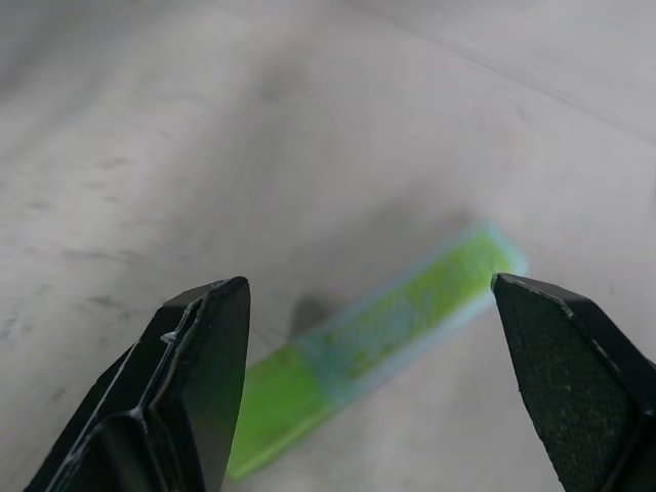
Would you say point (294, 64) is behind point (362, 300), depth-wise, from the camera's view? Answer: yes
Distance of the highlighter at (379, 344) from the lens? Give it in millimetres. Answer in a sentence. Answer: It's roughly 125 mm from the lens.
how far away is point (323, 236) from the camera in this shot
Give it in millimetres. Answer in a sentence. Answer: The camera is 146 mm from point (323, 236).
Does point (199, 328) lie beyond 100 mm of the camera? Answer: no
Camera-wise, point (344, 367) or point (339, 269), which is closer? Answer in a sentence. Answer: That would be point (344, 367).
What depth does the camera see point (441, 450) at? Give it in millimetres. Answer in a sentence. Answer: I'd estimate 115 mm.
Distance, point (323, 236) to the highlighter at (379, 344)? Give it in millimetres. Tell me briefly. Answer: Just about 44 mm.
